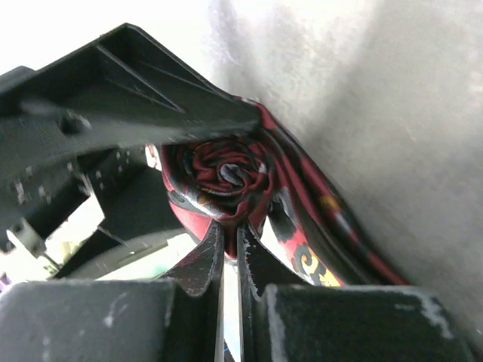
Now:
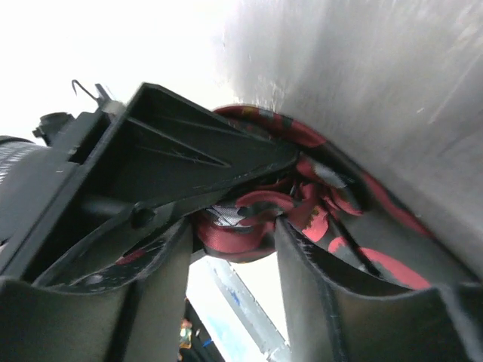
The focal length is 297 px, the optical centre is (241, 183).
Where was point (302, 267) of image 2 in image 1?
on the gripper
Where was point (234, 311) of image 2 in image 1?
hidden
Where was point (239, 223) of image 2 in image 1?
moved
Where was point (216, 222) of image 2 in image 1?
moved
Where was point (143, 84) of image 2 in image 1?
moved
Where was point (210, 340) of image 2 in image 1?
[228, 348]
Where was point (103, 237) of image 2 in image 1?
moved
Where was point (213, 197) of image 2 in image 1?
moved
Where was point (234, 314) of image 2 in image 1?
hidden
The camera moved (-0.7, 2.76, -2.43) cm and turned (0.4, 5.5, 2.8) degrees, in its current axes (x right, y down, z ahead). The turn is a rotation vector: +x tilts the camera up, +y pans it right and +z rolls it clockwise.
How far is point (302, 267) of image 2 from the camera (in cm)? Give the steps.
Match in image 1: it moves with the camera, so can't triangulate
Estimated depth ≈ 9.1 cm
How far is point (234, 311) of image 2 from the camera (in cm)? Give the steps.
Match in image 1: hidden, so can't triangulate
Estimated depth ≈ 43.0 cm
